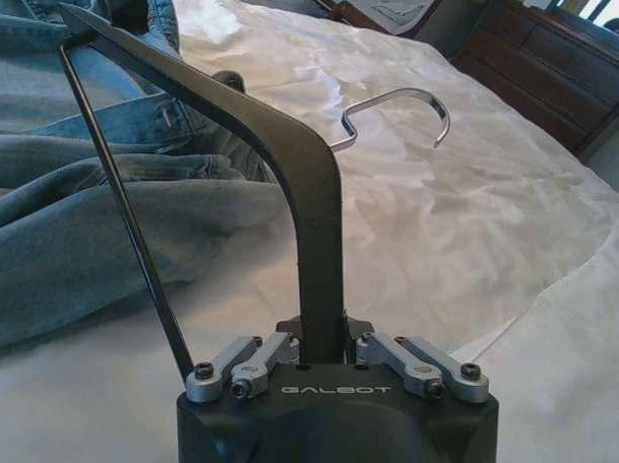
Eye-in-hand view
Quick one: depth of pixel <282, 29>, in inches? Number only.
43.5
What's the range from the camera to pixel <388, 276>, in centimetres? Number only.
50.9
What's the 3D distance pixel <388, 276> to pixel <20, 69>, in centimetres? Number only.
59.1
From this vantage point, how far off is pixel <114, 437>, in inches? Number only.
10.0
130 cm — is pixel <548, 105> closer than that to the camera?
nope
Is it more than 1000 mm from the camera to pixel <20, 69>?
nope
